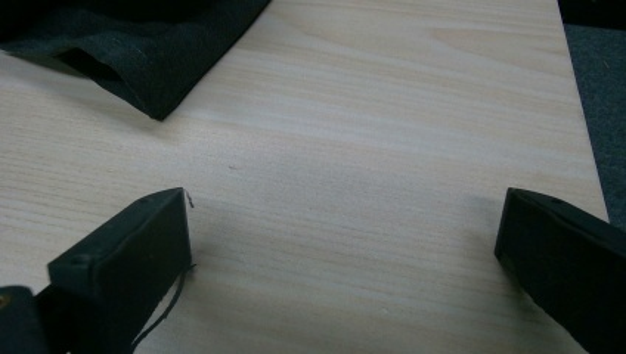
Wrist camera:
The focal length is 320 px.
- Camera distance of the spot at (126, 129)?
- 12 centimetres
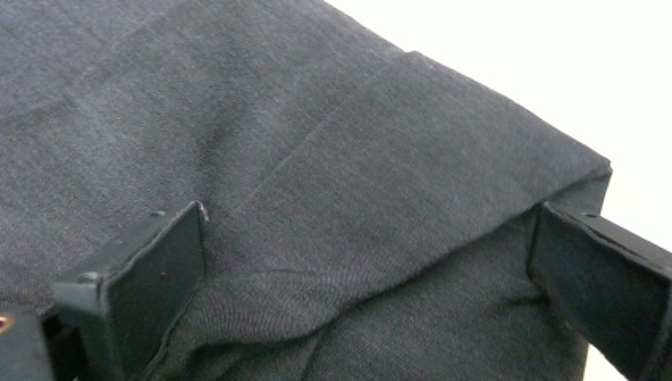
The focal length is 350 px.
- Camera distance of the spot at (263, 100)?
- 11 centimetres
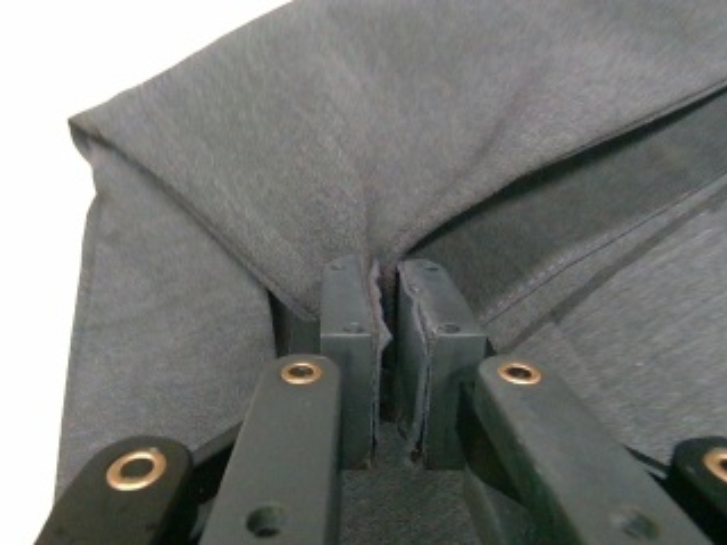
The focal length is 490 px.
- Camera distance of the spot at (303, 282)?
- 12 centimetres
